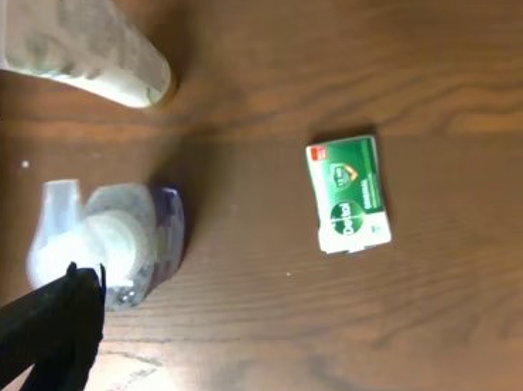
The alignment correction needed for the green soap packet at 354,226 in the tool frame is 2.0 centimeters right and 14.1 centimeters down.
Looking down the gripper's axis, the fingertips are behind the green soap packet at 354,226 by 23.0 centimeters.
